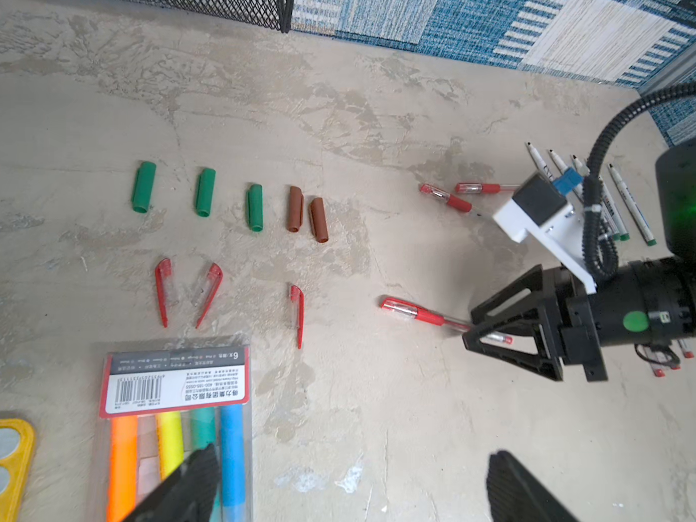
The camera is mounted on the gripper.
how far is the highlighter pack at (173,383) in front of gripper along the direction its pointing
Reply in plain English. The forward distance from the fingertips along the gripper's axis to the highlighter pack at (173,383) is 0.113 m.
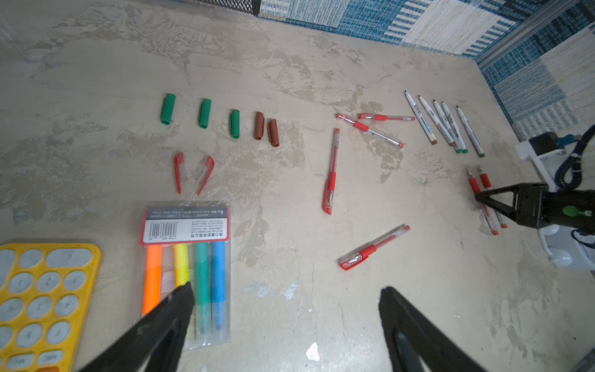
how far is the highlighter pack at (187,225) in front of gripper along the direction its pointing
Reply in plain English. The forward distance from the fingertips along the gripper's axis to the highlighter pack at (187,225) is 0.126 m.
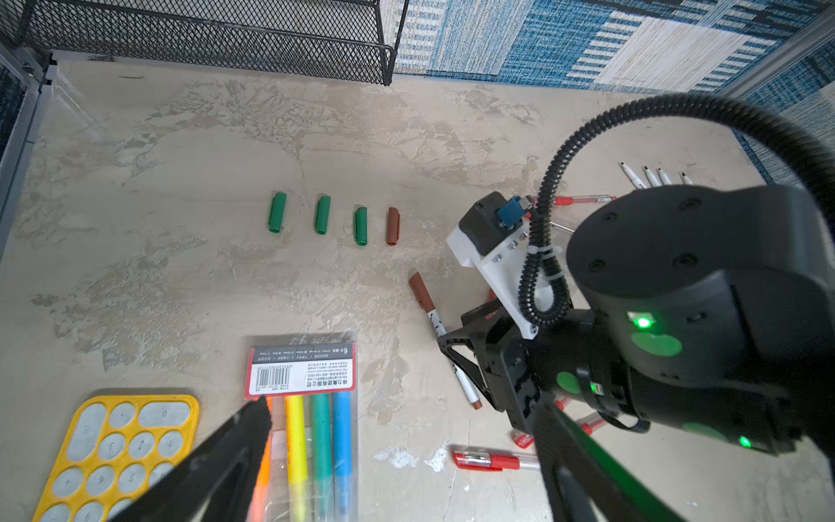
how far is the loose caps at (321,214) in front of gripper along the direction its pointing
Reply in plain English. The forward distance from the fingertips along the gripper's axis to the loose caps at (321,214) is 0.245 m.
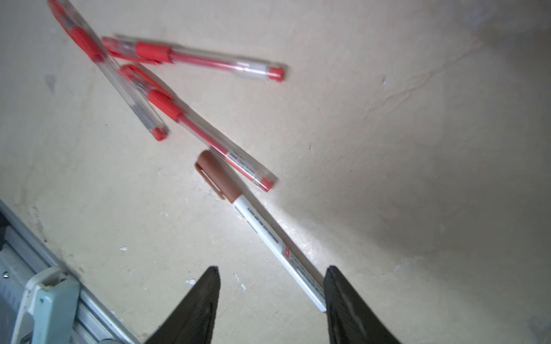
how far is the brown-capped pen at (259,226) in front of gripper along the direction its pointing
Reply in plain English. The forward distance from the fingertips along the gripper's axis to the brown-capped pen at (259,226) is 0.050 m.
